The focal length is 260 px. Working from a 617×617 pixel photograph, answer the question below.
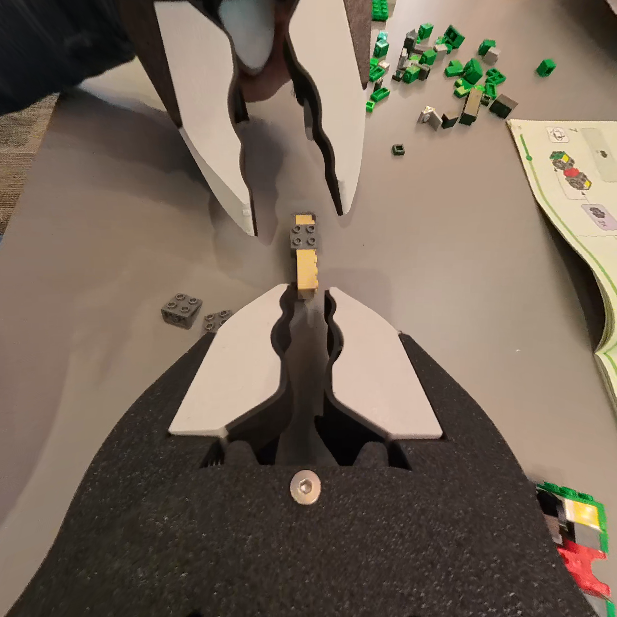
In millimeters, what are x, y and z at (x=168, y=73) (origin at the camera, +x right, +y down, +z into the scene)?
(-58, -97, 107)

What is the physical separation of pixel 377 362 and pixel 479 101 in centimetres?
25.2

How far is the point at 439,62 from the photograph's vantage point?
0.235m

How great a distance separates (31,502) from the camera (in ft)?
0.403

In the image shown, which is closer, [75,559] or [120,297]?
[75,559]

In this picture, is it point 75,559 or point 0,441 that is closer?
point 75,559

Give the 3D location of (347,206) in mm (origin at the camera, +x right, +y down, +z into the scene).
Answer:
(22, -56, 143)

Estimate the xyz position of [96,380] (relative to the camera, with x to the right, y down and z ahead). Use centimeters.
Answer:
(-11.5, 3.9, 14.1)

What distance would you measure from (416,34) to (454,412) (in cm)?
30.6

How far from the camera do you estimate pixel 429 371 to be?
79 millimetres

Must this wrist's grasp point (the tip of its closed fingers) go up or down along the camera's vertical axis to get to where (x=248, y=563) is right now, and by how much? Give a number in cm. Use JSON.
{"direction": "down", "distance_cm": 4.9}

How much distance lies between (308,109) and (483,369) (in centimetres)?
17.7

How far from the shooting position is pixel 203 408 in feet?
0.223

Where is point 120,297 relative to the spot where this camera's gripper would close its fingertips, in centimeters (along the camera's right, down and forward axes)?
(-11.4, 0.3, 1.3)

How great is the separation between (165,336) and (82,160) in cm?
15.1

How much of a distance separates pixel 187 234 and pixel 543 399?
0.236m

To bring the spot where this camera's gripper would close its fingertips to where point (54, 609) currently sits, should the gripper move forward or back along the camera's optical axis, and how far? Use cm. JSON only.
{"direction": "back", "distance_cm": 10.7}

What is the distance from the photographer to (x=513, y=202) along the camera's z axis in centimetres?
18.8

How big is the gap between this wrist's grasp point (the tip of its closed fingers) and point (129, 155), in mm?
172

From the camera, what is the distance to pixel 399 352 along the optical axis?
0.284 ft

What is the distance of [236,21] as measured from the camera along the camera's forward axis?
0.123 m

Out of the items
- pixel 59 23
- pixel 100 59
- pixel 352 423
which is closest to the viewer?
pixel 352 423

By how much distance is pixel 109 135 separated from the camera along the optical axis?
194mm

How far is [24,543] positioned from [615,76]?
532 mm

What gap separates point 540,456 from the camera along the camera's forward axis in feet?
0.448

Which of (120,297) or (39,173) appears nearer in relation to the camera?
(120,297)

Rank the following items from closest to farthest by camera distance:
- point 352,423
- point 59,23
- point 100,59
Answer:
1. point 352,423
2. point 59,23
3. point 100,59
